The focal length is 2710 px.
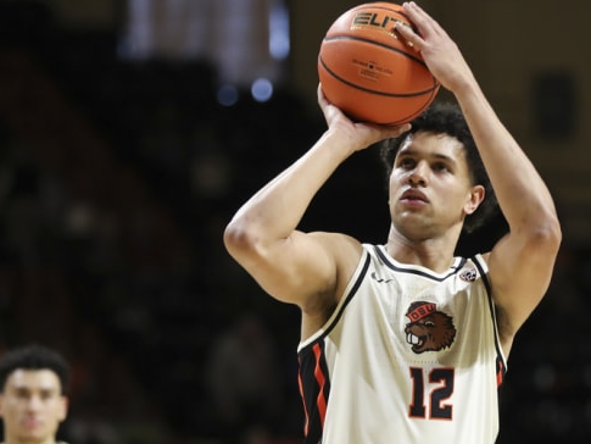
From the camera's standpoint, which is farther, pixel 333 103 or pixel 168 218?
pixel 168 218

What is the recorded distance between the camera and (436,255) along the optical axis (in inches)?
263

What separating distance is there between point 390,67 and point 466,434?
0.89m

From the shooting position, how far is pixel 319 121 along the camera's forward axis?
2703 centimetres

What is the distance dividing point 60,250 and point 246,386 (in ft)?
12.7

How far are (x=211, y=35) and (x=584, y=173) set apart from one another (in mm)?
5020

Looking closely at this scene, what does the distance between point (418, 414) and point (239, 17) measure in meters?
23.0

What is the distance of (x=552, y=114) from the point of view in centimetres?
2616

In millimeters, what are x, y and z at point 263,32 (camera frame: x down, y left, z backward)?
(-2014, 337, -28822)

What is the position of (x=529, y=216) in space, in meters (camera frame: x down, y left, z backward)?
(-0.01, -0.54, -6.21)

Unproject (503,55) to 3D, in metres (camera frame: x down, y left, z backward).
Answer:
(-1.63, -2.05, -26.60)

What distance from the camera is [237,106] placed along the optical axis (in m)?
26.9

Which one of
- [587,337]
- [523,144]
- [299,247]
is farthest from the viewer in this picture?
[523,144]

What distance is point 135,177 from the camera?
25130mm

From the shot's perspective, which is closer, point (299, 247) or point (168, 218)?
point (299, 247)

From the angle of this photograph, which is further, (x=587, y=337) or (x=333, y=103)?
(x=587, y=337)

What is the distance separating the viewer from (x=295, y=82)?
2811cm

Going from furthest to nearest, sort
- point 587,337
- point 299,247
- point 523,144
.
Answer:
point 523,144
point 587,337
point 299,247

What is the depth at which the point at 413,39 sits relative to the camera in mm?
6404

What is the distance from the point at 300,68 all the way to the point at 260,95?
1.68 feet

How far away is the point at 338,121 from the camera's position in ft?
21.2

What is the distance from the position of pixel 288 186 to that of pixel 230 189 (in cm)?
1840

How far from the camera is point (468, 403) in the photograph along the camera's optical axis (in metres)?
6.30
